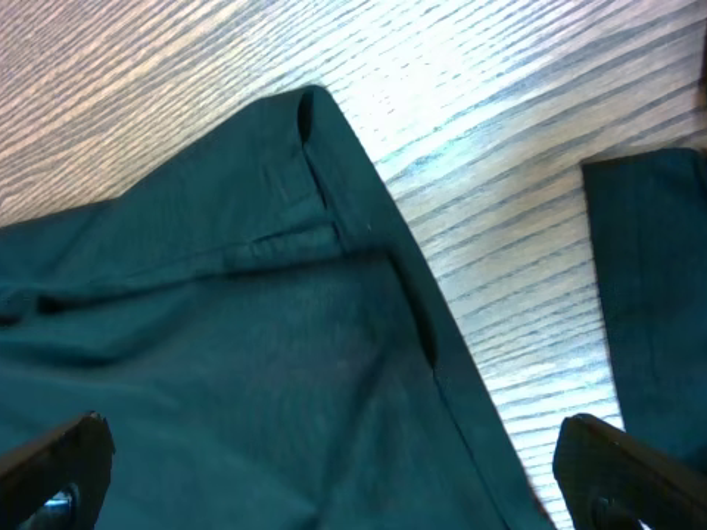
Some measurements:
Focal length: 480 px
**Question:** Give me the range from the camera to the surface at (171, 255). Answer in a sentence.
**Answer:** The depth is 25.4 cm.

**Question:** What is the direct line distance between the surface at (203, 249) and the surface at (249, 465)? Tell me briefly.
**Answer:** Around 13.2 cm, point to point.

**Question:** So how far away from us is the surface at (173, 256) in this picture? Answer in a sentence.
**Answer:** The surface at (173, 256) sits about 25.4 cm away.

